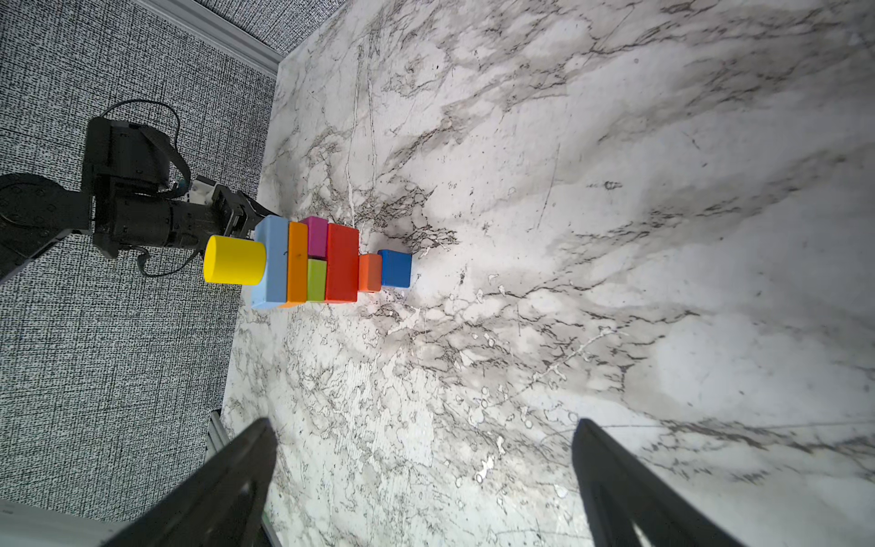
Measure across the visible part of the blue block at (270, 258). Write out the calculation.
Real span ≈ 6.3 cm
Opposite edges: (268, 308), (272, 215)
Apparent span = sqrt((272 - 268)^2 + (308 - 215)^2) = 93 px
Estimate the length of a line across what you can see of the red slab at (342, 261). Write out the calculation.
Real span ≈ 6.0 cm
Opposite edges: (341, 302), (343, 226)
Apparent span = sqrt((343 - 341)^2 + (302 - 226)^2) = 76 px
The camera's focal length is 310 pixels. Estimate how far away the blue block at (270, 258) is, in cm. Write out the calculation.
Depth = focal length * real span / apparent span = 310 * 6.3 / 93 = 21.0 cm
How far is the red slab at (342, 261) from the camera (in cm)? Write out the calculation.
Depth = focal length * real span / apparent span = 310 * 6.0 / 76 = 24.5 cm
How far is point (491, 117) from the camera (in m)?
0.243
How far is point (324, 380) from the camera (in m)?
0.365
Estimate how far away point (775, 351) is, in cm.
12.7
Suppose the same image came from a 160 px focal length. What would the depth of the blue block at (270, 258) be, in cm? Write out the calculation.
Depth = focal length * real span / apparent span = 160 * 6.3 / 93 = 10.8 cm
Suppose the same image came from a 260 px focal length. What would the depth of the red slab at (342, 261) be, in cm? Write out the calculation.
Depth = focal length * real span / apparent span = 260 * 6.0 / 76 = 20.5 cm
